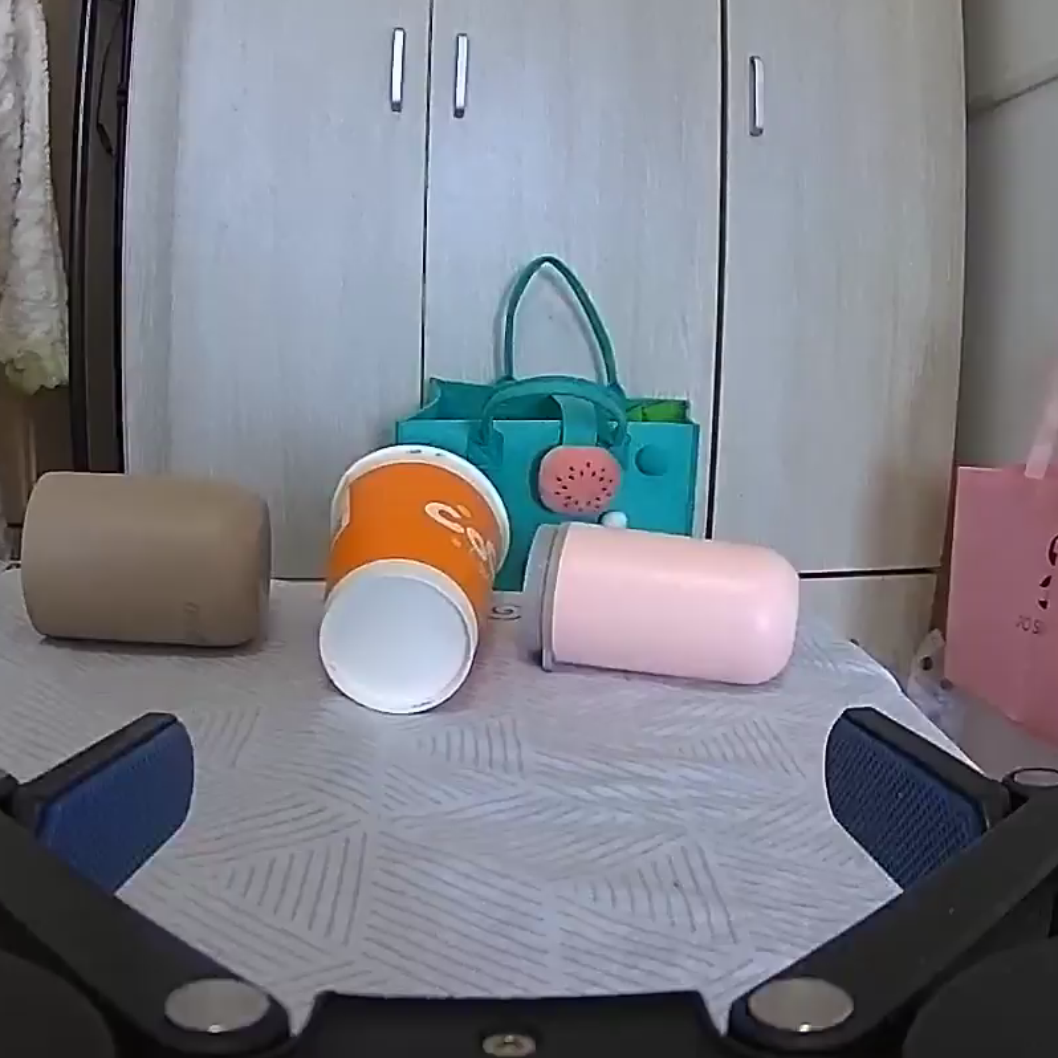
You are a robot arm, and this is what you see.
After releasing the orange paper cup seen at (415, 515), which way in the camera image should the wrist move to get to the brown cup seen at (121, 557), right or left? left
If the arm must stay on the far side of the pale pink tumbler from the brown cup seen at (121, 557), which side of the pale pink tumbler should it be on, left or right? right
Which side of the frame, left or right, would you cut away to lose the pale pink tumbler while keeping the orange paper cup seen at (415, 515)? right
